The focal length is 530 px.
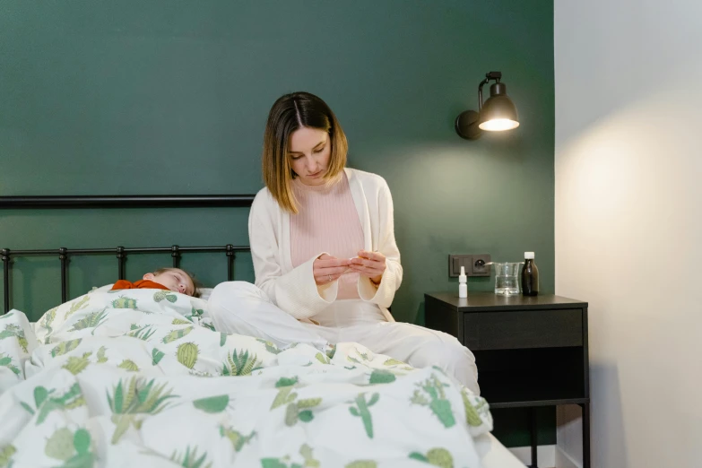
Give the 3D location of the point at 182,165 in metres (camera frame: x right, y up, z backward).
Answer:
(-0.62, 0.25, -1.93)

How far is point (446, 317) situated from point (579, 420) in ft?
2.22

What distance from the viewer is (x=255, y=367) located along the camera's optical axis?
40.3 inches

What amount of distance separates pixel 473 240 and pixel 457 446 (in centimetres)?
151

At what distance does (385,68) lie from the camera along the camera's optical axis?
6.69 feet

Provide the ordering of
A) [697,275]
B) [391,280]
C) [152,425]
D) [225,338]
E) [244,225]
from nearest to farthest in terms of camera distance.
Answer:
[152,425]
[225,338]
[697,275]
[391,280]
[244,225]

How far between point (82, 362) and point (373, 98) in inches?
59.6

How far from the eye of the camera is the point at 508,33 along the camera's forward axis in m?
2.10

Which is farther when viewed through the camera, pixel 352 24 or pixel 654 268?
pixel 352 24

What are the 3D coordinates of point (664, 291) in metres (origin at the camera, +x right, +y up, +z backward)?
(0.88, -0.16, -1.48)

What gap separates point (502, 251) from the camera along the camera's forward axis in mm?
2080

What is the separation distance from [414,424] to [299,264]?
1.14m

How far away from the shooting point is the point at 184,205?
1.92 metres

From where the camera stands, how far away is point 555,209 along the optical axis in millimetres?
2107

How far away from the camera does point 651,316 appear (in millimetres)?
1530

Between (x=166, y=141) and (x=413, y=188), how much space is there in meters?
0.94

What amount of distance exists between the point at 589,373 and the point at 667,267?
1.66 ft

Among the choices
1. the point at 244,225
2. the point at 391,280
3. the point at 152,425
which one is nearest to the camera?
the point at 152,425

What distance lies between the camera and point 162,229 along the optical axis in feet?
6.31

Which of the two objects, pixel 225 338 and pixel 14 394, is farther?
pixel 225 338

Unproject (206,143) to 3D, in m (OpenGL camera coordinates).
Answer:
(-0.53, 0.33, -1.94)

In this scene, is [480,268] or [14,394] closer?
[14,394]

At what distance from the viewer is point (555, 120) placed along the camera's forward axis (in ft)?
6.93
